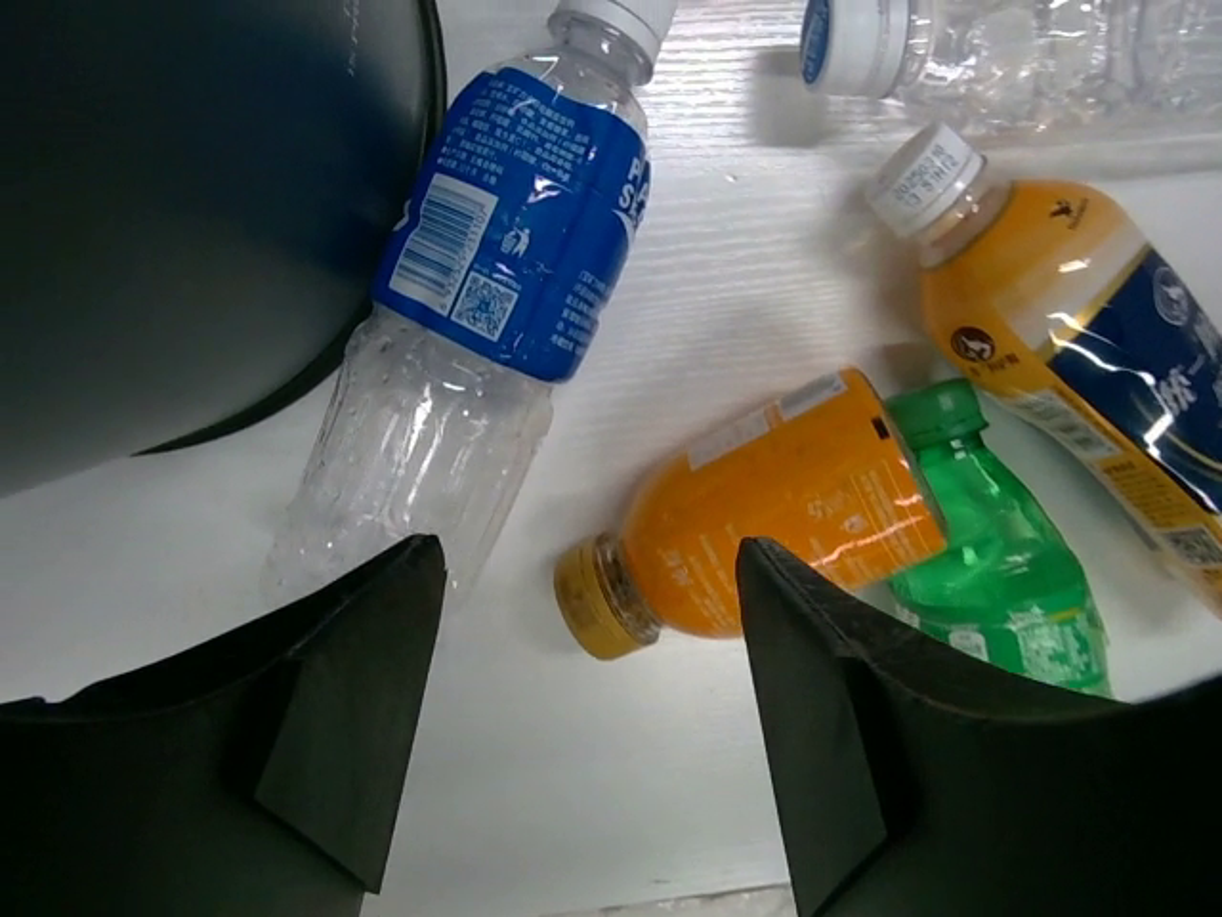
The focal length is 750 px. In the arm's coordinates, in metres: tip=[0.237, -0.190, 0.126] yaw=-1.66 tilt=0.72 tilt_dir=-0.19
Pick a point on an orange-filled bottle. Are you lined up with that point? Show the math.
Orange-filled bottle: at (812, 472)
Spot straight below the gripper: (570, 458)
Offset right in the picture ≈ 0.065 m
Offset up in the picture ≈ 0.004 m
Picture right, in the arm's axes = (cos(yaw), sin(yaw)) = (cos(-1.66), sin(-1.66)) = (-0.089, -0.996)
Picture up, in the arm's axes = (-sin(yaw), cos(yaw)) = (0.996, -0.089)
Move = offset right × picture right + offset up × picture up = 0.065 × (-0.089, -0.996) + 0.004 × (0.996, -0.089) = (-0.002, -0.065) m
Target = tip + move = (0.237, -0.190) + (-0.002, -0.065) = (0.235, -0.255) m
Length of the move = √((-0.002)² + (-0.065)²) = 0.065 m
Lined up (within 0.02 m)? 0.065 ≥ 0.02, so no
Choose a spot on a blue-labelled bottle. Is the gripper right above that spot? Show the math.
Blue-labelled bottle: at (510, 243)
Spot straight below the gripper: (570, 458)
Offset right in the picture ≈ -0.016 m
Offset up in the picture ≈ 0.066 m
Picture right, in the arm's axes = (cos(yaw), sin(yaw)) = (cos(-1.66), sin(-1.66)) = (-0.089, -0.996)
Picture up, in the arm's axes = (-sin(yaw), cos(yaw)) = (0.996, -0.089)
Move = offset right × picture right + offset up × picture up = -0.016 × (-0.089, -0.996) + 0.066 × (0.996, -0.089) = (0.067, 0.010) m
Target = tip + move = (0.237, -0.190) + (0.067, 0.010) = (0.304, -0.180) m
Length of the move = √(0.067² + 0.010²) = 0.068 m
Lined up (within 0.02 m)? 0.068 ≥ 0.02, so no
